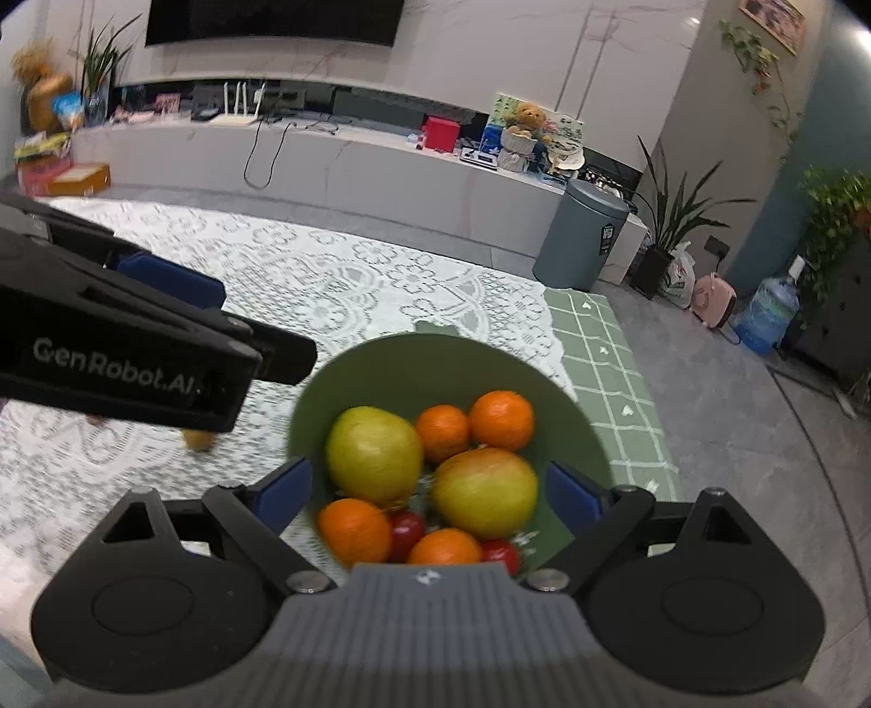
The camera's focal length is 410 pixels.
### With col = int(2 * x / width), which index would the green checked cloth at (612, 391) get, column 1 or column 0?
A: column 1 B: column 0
A

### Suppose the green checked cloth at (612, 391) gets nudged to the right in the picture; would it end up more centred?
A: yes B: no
B

